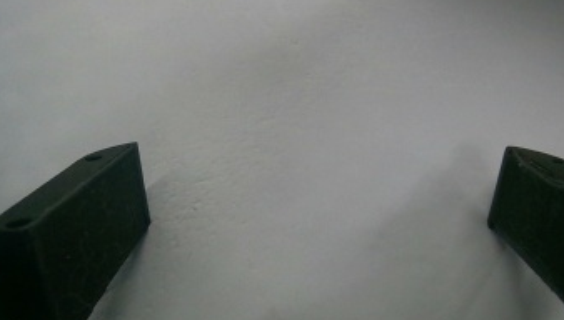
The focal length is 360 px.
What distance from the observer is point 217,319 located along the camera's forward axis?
8.7cm

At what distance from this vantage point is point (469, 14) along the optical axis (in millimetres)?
133

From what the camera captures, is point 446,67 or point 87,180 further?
point 446,67

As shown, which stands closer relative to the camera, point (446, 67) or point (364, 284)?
point (364, 284)

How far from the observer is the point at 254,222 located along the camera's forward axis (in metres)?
0.097

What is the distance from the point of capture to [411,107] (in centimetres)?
11.5

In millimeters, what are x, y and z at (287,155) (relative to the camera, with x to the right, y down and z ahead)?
(2, -1, 106)

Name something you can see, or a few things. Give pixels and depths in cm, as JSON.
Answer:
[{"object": "counter", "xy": [292, 94], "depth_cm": 11.6}]

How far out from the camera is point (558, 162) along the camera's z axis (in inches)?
2.91

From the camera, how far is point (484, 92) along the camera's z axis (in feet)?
0.387

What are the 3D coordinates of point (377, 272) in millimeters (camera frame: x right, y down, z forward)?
(25, 29, 92)

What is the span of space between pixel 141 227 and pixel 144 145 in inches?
1.17

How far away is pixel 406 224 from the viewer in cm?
9.8

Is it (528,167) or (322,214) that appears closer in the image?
(528,167)

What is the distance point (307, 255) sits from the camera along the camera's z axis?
93 mm

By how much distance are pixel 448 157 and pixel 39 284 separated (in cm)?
10.3

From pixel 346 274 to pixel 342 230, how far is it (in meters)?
0.011
